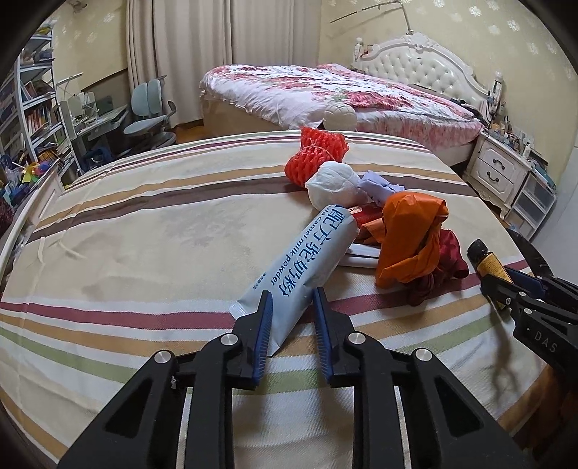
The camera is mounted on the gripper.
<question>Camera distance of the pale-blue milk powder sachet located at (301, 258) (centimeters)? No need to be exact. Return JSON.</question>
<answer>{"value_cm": 13}</answer>
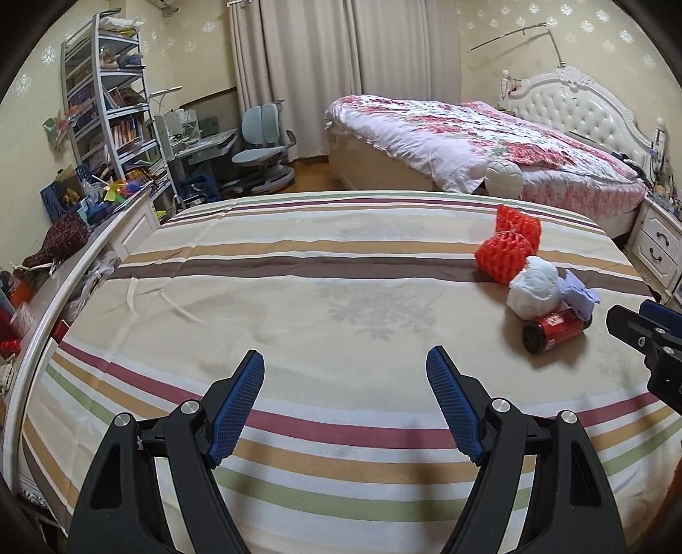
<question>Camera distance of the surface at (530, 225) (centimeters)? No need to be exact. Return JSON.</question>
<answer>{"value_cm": 17}</answer>
